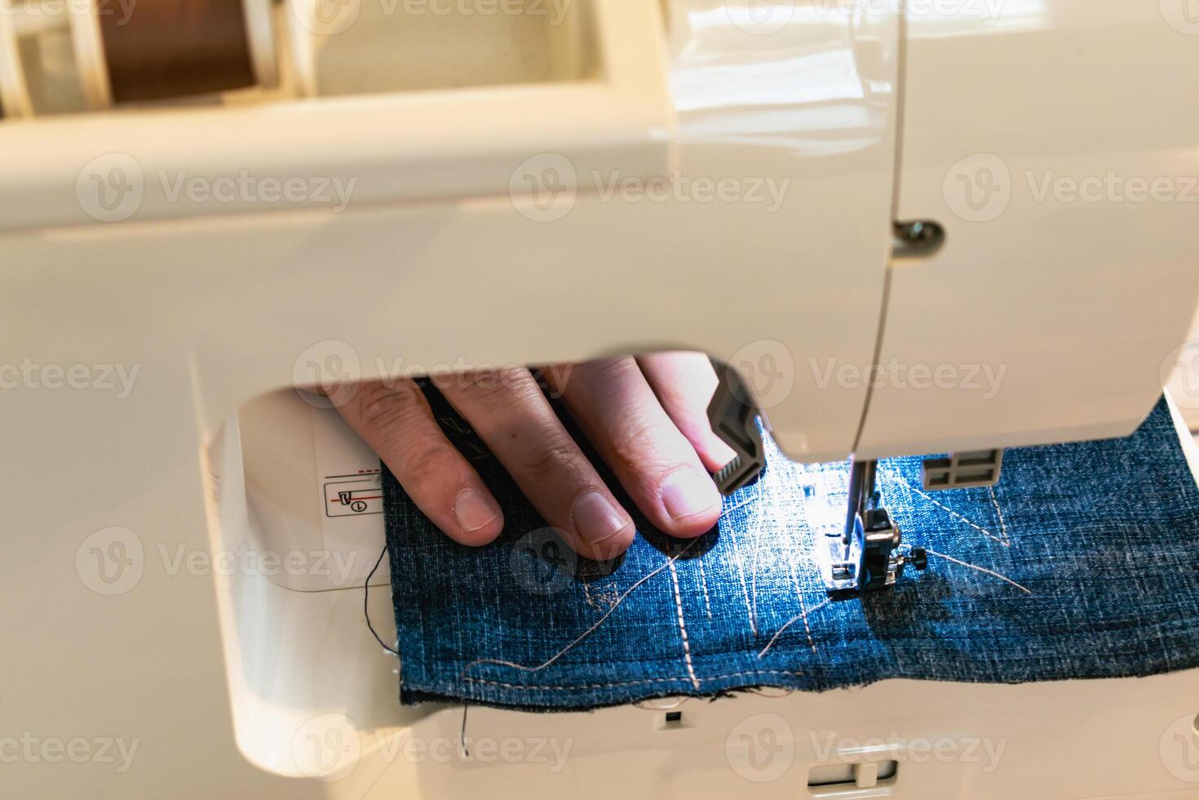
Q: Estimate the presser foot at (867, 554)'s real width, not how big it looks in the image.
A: Probably around 2.0 cm.
